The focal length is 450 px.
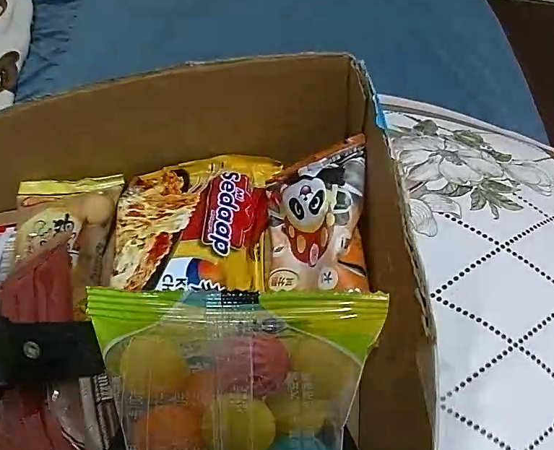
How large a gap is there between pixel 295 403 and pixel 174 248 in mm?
188

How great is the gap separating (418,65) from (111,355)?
0.925m

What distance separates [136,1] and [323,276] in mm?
1184

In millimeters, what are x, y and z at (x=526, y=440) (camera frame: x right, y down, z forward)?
(157, 121, 219)

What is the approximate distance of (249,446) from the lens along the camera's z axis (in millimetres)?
95

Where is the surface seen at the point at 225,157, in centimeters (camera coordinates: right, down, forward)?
(-3.4, -4.7, 30.6)

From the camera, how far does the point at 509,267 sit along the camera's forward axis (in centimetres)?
27.9

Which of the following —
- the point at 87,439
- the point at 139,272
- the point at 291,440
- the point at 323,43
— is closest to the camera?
the point at 291,440

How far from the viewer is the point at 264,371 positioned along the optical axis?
100mm

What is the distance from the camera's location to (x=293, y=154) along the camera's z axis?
305 mm

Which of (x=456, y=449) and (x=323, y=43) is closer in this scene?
(x=456, y=449)

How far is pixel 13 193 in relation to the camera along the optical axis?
0.331m

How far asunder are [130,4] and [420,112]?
3.407ft

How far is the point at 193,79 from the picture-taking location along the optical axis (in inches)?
10.12

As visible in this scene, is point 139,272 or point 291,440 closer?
point 291,440

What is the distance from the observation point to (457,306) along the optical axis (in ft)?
0.879

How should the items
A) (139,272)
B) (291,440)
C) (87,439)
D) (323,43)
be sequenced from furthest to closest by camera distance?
(323,43) → (139,272) → (87,439) → (291,440)

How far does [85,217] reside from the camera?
30.2 cm

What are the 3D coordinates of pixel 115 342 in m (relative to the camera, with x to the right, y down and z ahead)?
(-0.039, 0.027, 0.100)

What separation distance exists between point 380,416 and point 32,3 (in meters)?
1.649

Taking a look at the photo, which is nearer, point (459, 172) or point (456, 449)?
point (456, 449)

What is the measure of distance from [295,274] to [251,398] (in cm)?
16.9

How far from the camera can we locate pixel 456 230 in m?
0.298
